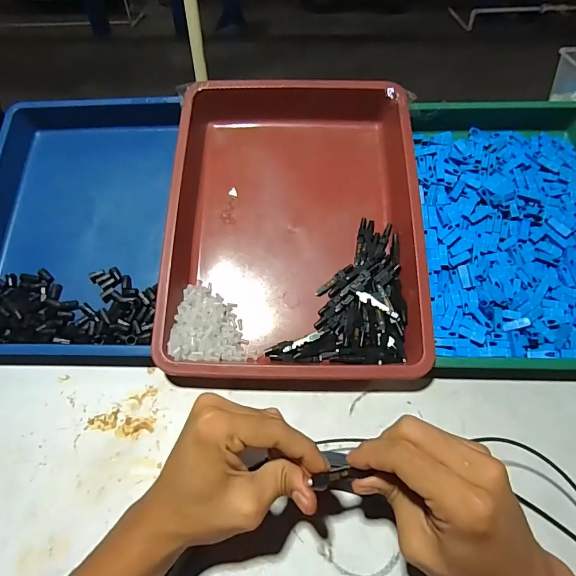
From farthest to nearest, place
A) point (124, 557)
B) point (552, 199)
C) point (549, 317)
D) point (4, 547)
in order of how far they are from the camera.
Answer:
1. point (552, 199)
2. point (549, 317)
3. point (4, 547)
4. point (124, 557)

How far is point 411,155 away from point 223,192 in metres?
0.22

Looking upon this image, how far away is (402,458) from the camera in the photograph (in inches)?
8.81

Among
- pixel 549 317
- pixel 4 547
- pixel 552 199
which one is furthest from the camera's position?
pixel 552 199

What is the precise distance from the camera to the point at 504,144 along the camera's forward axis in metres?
0.48

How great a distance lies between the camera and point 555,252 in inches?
16.81

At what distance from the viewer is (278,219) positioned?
46.6 cm

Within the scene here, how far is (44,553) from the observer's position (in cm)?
29.5

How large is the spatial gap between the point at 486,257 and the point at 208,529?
37.7 centimetres

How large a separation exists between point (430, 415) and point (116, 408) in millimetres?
299

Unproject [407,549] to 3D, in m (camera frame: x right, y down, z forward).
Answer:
(0.070, 0.153, 0.232)

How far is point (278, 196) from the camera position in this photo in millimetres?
474

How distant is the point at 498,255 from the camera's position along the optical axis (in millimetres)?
436

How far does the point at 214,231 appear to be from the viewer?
45.3 centimetres

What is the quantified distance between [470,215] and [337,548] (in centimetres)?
36.2

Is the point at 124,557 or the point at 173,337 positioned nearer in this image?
the point at 124,557

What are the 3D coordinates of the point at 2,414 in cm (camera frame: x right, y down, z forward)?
(-27.3, 12.0, 36.8)

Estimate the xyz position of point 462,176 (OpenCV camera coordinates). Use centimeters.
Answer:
(20.7, -13.4, 46.1)

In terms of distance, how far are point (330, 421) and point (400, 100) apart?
1.208 feet

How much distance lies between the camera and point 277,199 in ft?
1.55

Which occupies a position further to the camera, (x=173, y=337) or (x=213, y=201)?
(x=213, y=201)

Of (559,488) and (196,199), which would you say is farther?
(196,199)

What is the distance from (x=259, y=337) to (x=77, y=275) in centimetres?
22.3
